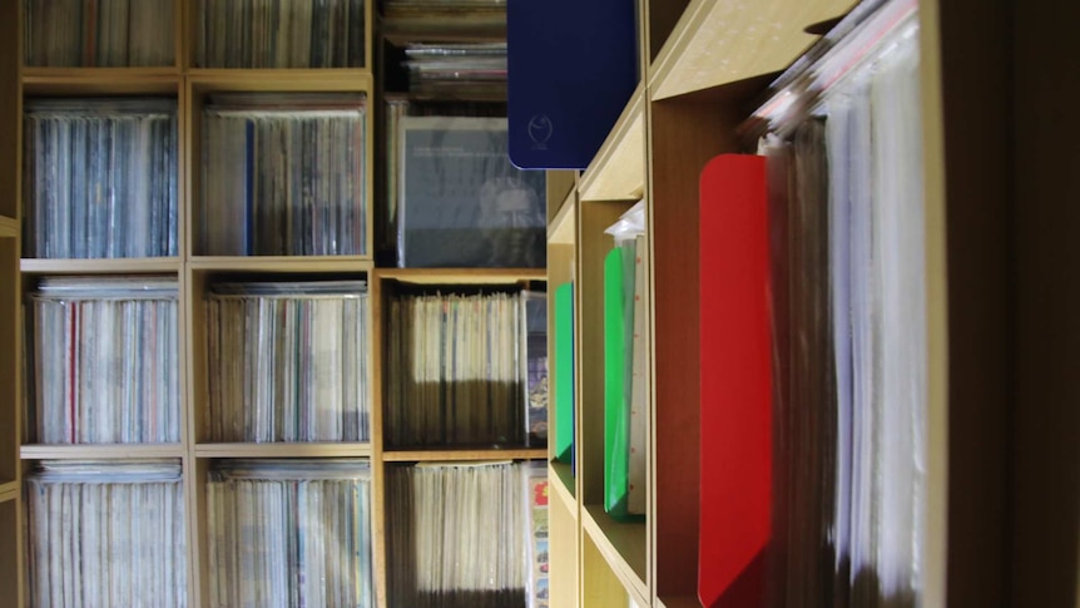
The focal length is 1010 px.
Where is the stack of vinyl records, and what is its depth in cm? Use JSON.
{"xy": [285, 174], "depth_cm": 198.1}
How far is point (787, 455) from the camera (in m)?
0.893
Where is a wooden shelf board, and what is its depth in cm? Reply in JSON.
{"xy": [282, 263], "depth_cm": 188.5}
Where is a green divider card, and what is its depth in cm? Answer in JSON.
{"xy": [614, 390], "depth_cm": 121.9}
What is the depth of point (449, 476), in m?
2.004
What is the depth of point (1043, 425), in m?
0.696
